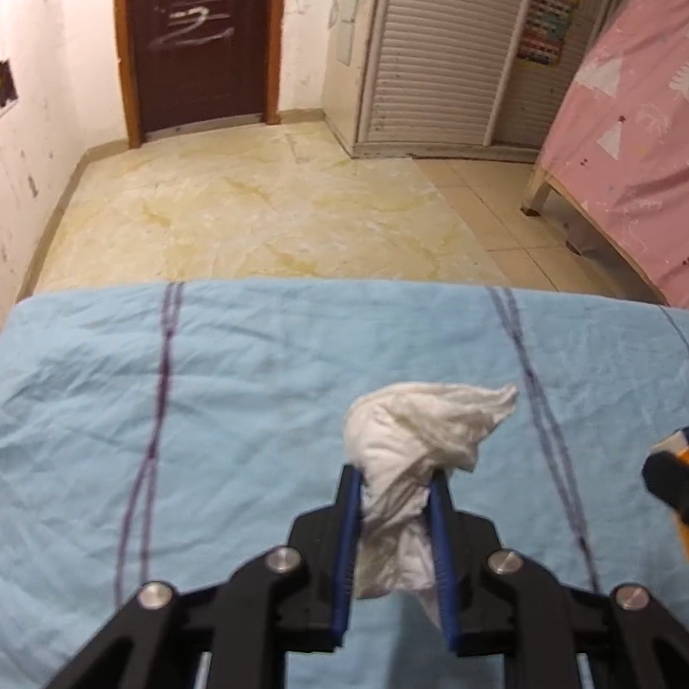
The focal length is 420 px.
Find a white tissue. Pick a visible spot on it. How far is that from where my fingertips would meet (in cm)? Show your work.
Where the fingertips would meet: pixel (391, 494), depth ≈ 13.1 cm
White tissue: pixel (406, 430), depth ≈ 11.6 cm
Ahead = object depth - fingertip depth = 11.6 - 13.1 = -1.5 cm
Right of the fingertips ≈ 0.4 cm
Down from the fingertips ≈ -2.2 cm
Straight-line distance = √(ahead² + right² + down²) = √((-1.5)² + 0.4² + (-2.2)²) = 2.7 cm
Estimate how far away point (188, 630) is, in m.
0.06
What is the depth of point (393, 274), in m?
1.40
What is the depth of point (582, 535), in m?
0.18
